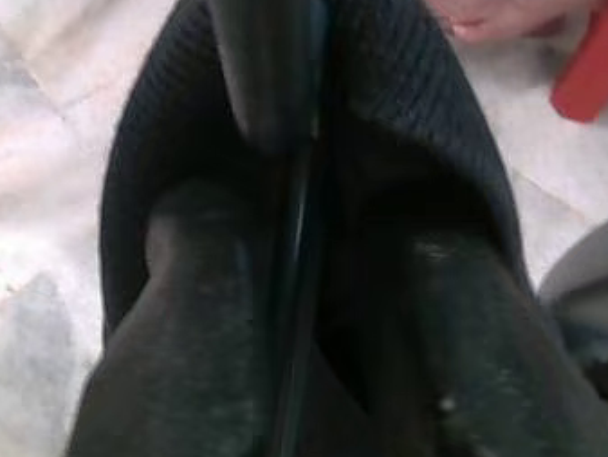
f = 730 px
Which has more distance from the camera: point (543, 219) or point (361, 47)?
Point (543, 219).

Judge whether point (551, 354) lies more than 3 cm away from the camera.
Yes.

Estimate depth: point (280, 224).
7.6 cm.

